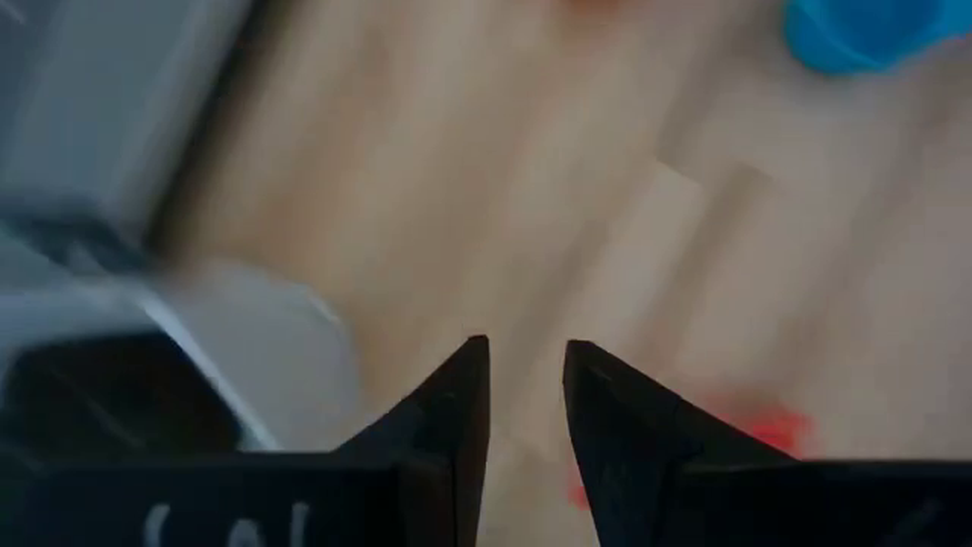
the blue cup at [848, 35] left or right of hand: Right
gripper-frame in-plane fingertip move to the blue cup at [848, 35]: Right by 197 millimeters, up by 91 millimeters
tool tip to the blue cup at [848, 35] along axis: 217 millimeters
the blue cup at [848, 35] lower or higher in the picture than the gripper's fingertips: Higher
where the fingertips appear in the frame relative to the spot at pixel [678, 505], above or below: Above
